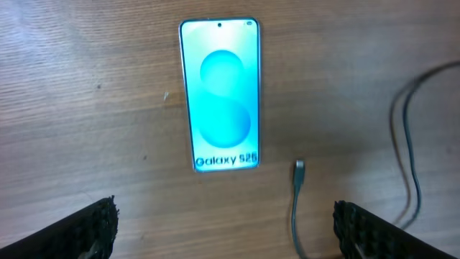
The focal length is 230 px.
### Distance from the jaw tips to the phone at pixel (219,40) along the approach axis in centimeters?
14.8

### What's the lateral misalignment of the phone relative to the jaws in centimeters? Positive means right.
-0.9

### How should the TCP move vertically in its camera image, up or down, to point straight at the phone?
up

